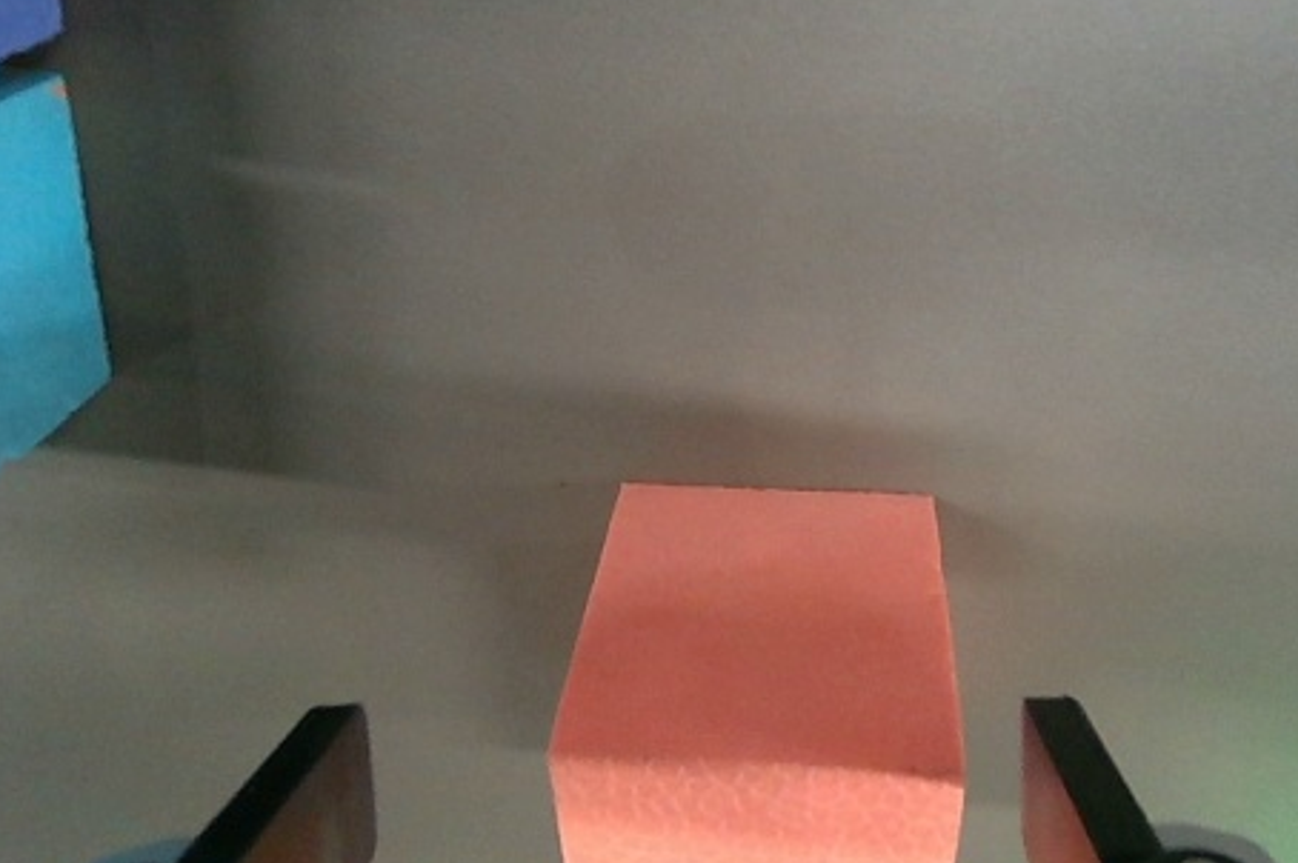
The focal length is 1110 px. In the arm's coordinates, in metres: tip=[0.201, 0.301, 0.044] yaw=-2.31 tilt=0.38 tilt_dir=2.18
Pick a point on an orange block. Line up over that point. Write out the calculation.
Orange block: at (761, 724)
Going straight down, the gripper lands at: (700, 715)
Offset right in the picture ~ 0.009 m
Offset up in the picture ~ 0.006 m
Picture right, in the arm's axes = (cos(yaw), sin(yaw)) = (cos(-2.31), sin(-2.31)) = (-0.674, -0.739)
Picture up, in the arm's axes = (-sin(yaw), cos(yaw)) = (0.739, -0.674)
Move = offset right * picture right + offset up * picture up = 0.009 * (-0.674, -0.739) + 0.006 * (0.739, -0.674) = (-0.002, -0.011) m
Goal = tip + move = (0.201, 0.301) + (-0.002, -0.011) = (0.199, 0.290) m
Distance to move = sqrt((-0.002)**2 + (-0.011)**2) = 0.011 m
Lined up already (within 0.02 m)? 0.011 < 0.02, so yes
